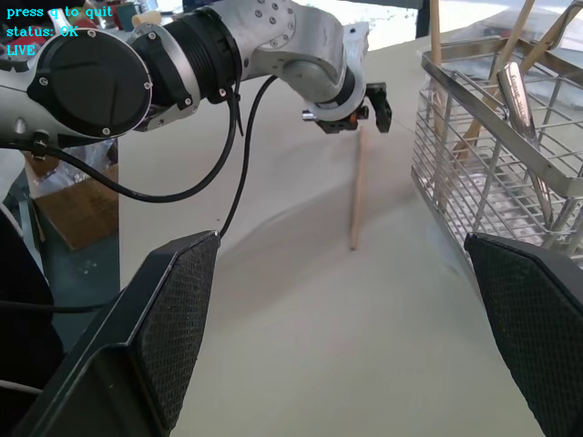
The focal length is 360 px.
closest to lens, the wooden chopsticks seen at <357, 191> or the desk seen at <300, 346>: desk
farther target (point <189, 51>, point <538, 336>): point <189, 51>
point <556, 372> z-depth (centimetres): 6.6
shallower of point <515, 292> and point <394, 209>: point <515, 292>
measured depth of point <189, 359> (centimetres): 7.7
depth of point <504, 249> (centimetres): 8.3
